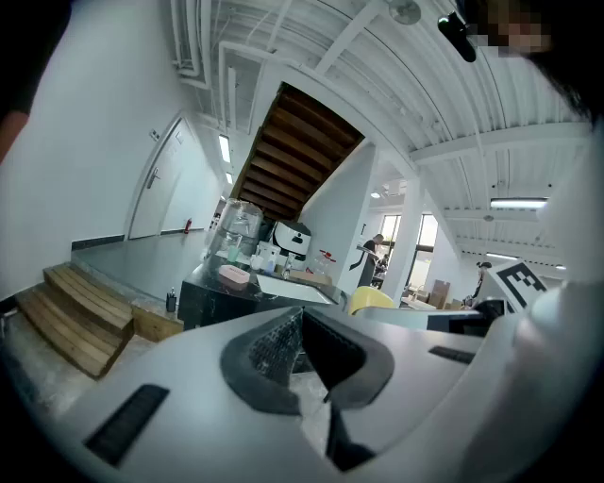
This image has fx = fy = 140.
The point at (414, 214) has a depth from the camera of 170.7 centimetres.
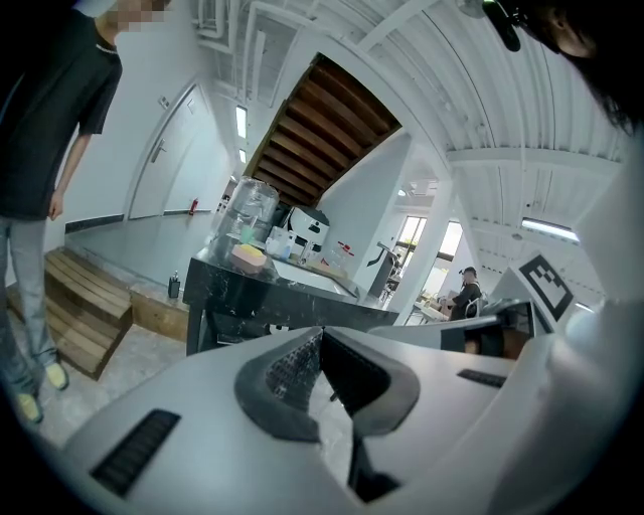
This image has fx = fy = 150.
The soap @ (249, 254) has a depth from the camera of 52.6 centimetres.
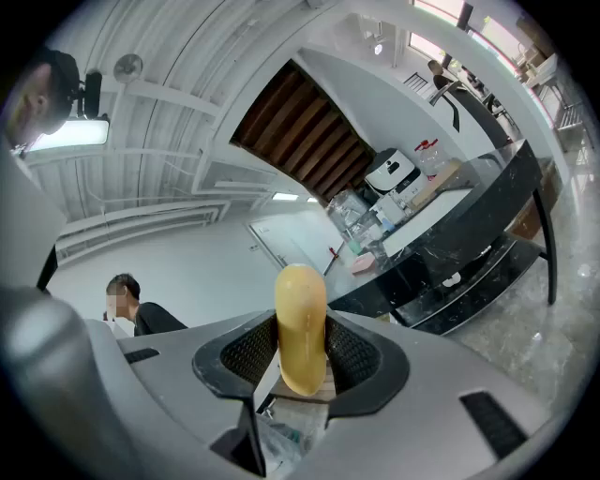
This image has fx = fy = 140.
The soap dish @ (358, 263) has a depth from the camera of 57.7 centimetres.
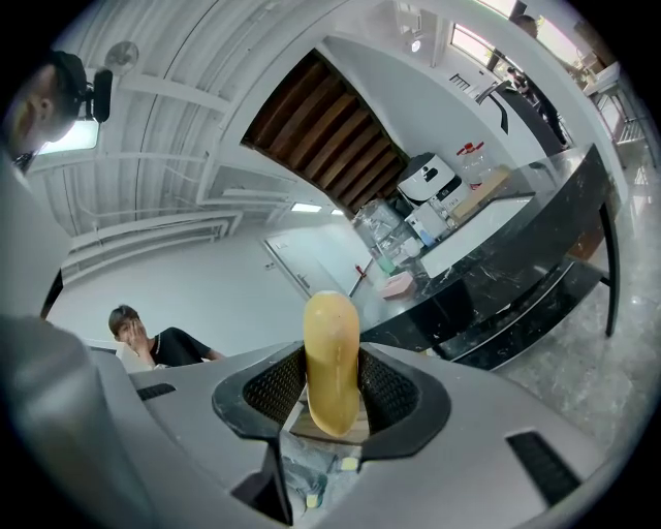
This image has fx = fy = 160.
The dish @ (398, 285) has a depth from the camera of 48.1 centimetres.
